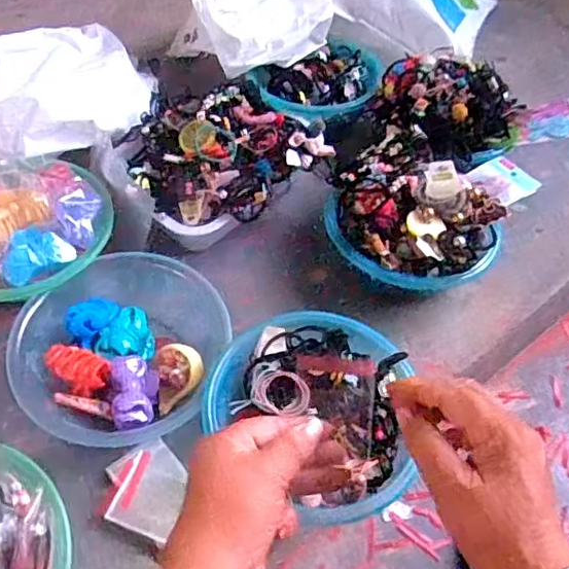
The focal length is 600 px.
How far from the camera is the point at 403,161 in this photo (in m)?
0.81

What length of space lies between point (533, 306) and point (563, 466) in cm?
24.9

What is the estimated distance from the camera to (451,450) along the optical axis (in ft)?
1.10

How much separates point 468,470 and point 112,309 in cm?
49.6

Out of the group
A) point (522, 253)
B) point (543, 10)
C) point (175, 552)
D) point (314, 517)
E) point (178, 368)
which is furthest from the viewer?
point (543, 10)

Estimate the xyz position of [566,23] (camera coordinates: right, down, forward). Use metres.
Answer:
(0.616, -0.572, 1.316)

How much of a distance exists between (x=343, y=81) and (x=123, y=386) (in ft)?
2.07

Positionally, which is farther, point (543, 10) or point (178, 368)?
point (543, 10)

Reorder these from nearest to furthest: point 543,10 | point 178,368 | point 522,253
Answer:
point 178,368 < point 522,253 < point 543,10

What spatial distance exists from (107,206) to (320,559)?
532mm

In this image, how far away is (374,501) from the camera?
24.09 inches

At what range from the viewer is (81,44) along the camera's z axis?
955mm

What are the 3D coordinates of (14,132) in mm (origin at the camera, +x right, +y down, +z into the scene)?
(-392, -221, 842)

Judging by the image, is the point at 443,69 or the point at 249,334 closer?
the point at 249,334

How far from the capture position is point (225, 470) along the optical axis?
33.4cm

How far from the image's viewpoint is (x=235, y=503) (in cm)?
32.3

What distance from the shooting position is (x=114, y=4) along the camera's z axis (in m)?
1.27

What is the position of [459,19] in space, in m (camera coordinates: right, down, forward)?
(0.322, -0.489, 1.098)

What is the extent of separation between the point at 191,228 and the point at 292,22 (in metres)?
0.46

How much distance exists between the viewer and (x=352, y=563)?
2.568 ft

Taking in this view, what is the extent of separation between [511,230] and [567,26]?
0.67 m

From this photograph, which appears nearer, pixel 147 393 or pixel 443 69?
pixel 147 393

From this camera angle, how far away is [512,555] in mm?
304
